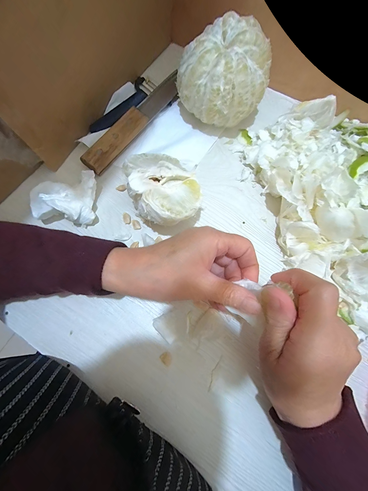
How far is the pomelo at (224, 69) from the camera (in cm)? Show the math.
Edge pixels: (227, 11), (227, 128)
True span ≈ 15.4 cm
Span in the image = 128 - 11 = 117 px
Focal length ≈ 200 px
Distance = focal length * true span / span in the image = 200 * 15.4 / 117 = 26.3 cm
